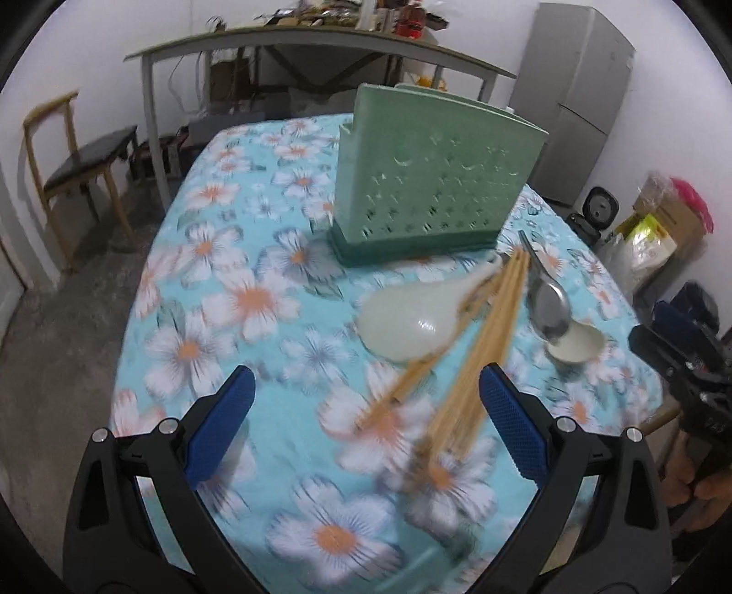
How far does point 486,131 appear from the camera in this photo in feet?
0.570

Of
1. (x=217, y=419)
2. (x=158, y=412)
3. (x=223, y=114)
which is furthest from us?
(x=223, y=114)

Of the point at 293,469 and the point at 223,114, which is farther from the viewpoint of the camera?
the point at 223,114

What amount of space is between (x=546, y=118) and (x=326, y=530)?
2194mm

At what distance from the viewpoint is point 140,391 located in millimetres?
125

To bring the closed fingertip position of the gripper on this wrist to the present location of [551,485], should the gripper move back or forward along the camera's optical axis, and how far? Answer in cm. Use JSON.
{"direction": "back", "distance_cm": 8.8}

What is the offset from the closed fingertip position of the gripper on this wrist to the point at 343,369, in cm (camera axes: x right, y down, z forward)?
(-1.5, 1.4, 3.8)

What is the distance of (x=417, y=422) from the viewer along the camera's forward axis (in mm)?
152

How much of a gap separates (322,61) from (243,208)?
5.365 ft

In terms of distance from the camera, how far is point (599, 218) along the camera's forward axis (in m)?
1.283

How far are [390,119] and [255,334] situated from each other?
0.529ft

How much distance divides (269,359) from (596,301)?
1.170ft

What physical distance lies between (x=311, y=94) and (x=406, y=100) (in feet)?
4.238

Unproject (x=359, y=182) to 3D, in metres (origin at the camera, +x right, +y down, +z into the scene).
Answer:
(-0.006, -0.074, 0.183)

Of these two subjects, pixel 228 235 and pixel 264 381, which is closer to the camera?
pixel 264 381

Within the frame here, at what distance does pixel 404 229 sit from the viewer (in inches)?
9.10

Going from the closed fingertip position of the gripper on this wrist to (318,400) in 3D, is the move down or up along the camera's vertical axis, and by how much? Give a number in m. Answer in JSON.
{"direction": "down", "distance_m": 0.029}

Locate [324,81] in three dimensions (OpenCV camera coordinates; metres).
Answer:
(-0.262, -1.270, 1.342)

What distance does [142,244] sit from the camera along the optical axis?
0.841 meters

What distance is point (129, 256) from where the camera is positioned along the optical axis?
789 mm

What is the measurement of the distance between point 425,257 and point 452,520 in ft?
0.691

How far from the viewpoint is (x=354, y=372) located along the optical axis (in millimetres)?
169

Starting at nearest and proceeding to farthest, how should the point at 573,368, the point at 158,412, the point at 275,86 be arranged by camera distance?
the point at 158,412
the point at 573,368
the point at 275,86

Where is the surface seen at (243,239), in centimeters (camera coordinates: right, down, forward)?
(-10.8, -4.5, 22.4)

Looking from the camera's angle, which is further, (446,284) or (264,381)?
(446,284)

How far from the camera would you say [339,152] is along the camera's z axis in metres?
0.193

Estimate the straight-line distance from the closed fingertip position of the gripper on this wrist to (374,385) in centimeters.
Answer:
4.2
